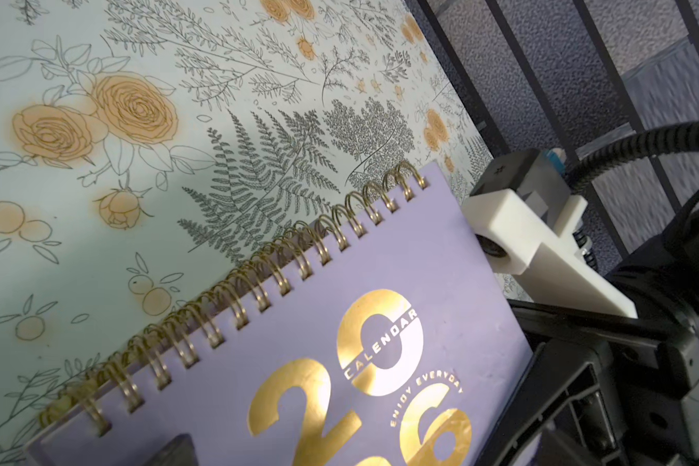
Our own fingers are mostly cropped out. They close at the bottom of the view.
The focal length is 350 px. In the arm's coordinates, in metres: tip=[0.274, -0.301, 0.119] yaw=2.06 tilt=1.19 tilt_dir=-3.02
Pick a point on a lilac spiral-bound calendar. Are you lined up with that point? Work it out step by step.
Lilac spiral-bound calendar: at (336, 412)
Where the gripper would land if lowered vertically: (315, 453)
Gap right in the picture: about 0.005 m
Gap up in the picture: about 0.011 m
Picture right, in the arm's axes = (cos(yaw), sin(yaw)) = (cos(2.06), sin(2.06)) = (-0.470, 0.883)
Picture up, in the arm's axes = (-sin(yaw), cos(yaw)) = (-0.883, -0.470)
Move = gap right * picture right + gap up * picture up = 0.005 * (-0.470, 0.883) + 0.011 * (-0.883, -0.470) = (-0.012, -0.001) m
New position = tip + move = (0.274, -0.301) + (-0.012, -0.001) = (0.262, -0.302) m
Distance to move = sqrt((-0.012)^2 + (-0.001)^2) = 0.012 m
Lined up (within 0.02 m)? 0.012 < 0.02, so yes
